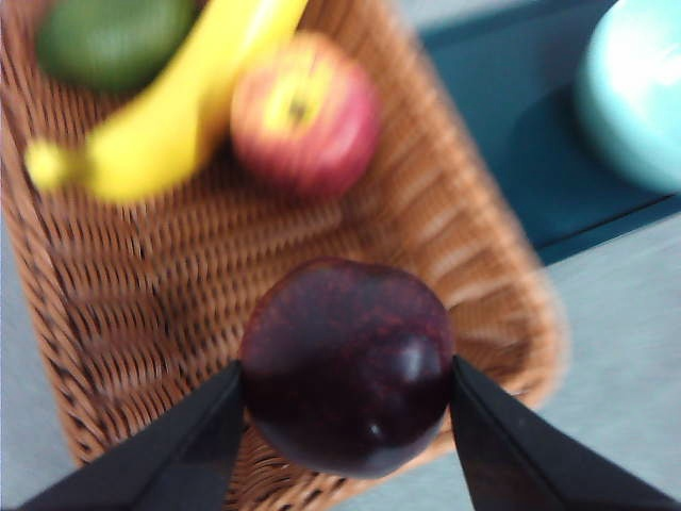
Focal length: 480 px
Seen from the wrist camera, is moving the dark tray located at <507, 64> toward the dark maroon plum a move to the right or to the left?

Left

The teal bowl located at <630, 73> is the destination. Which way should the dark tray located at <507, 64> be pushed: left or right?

Right

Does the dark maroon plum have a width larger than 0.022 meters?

Yes

